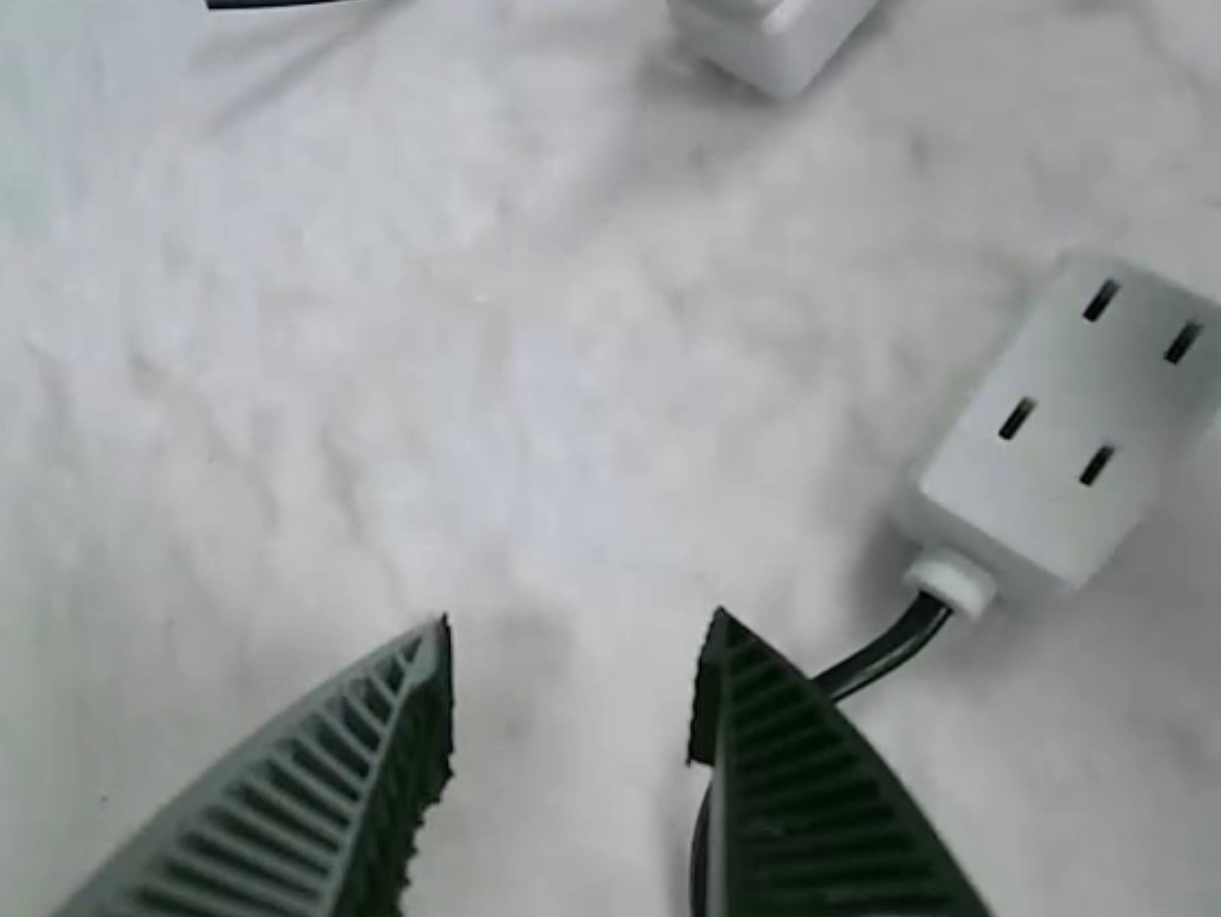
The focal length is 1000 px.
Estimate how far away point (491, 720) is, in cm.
16.7
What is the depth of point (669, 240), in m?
0.18
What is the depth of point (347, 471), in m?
0.19
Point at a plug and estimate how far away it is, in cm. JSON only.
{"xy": [1060, 449], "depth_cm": 13.8}
